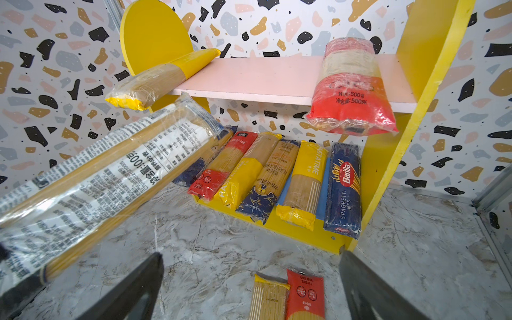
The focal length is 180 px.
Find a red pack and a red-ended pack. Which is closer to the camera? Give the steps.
Red pack: pixel (306, 302), depth: about 39.2 cm
Red-ended pack: pixel (351, 107), depth: about 17.5 cm
Compare the depths: 17.5 < 39.2
Closer to the camera: red-ended pack
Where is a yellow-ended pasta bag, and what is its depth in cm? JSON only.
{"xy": [297, 210], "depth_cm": 38.6}
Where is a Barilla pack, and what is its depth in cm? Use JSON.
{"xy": [342, 222], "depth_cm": 35.3}
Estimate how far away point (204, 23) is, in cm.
55.6
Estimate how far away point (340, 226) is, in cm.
35.4
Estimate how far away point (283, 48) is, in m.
0.52
